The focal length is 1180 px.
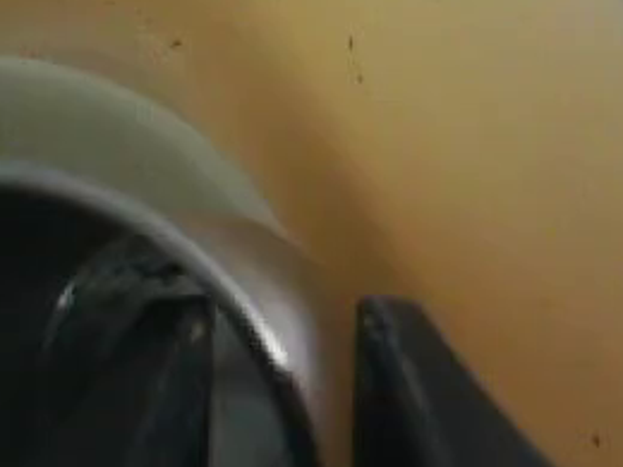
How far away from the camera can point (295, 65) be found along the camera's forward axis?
0.251m

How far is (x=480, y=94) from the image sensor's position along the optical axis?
19.2 cm

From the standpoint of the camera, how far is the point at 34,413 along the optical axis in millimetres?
237

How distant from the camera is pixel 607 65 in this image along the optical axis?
162mm

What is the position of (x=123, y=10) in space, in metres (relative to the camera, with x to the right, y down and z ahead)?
(-0.049, -0.057, 0.300)

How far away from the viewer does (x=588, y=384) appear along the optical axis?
0.187 metres

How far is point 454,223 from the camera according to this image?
0.693 ft

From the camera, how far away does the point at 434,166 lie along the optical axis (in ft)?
0.694

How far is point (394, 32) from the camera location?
21.2cm

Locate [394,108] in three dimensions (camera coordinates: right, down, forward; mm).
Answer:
(15, -23, 219)

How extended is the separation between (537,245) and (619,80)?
0.120 ft

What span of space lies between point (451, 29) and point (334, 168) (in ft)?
0.194

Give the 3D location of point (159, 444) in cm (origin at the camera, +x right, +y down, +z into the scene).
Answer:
(-1.1, 1.5, 9.0)

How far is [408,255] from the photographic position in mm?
229

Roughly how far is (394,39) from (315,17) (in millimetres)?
30
